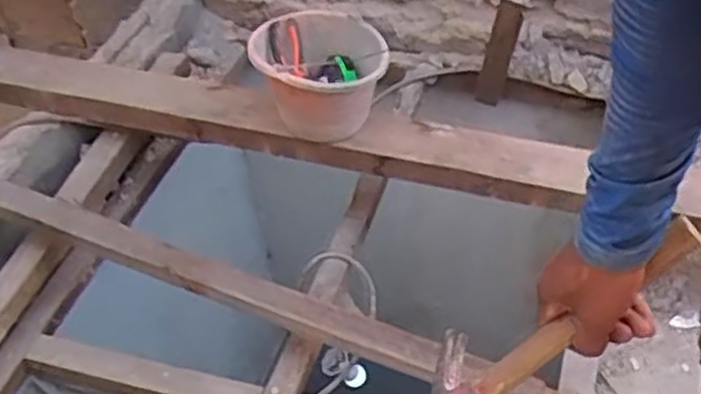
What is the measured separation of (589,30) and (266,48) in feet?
2.665

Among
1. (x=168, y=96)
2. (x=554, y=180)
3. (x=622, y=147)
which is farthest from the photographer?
(x=168, y=96)

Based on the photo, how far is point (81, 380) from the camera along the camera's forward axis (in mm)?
1480

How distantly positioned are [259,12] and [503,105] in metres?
0.671

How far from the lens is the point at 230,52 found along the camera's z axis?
2097 millimetres

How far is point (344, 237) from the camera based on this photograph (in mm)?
1590

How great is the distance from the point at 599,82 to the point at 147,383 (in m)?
1.162

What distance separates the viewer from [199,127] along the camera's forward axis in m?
1.618

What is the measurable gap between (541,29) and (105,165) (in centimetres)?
99.9

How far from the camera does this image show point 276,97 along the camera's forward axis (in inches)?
62.08

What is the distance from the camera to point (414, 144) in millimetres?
1512

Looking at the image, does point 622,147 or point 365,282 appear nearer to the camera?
point 622,147

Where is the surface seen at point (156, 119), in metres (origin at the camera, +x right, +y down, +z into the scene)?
(-0.373, -0.148, 1.621)

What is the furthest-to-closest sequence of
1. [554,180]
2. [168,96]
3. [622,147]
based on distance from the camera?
[168,96] → [554,180] → [622,147]

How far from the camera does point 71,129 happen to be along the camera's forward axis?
5.672 feet

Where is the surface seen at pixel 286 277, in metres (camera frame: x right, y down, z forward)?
(-0.215, 0.280, 2.787)

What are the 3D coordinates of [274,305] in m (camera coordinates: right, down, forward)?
(-0.127, 0.186, 1.374)

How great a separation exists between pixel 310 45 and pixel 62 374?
0.769 m

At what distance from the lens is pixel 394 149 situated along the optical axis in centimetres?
149.9

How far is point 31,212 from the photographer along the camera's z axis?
1.472 meters

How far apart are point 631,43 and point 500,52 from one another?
4.629 feet

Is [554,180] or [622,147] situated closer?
[622,147]

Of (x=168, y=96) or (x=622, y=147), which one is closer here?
(x=622, y=147)
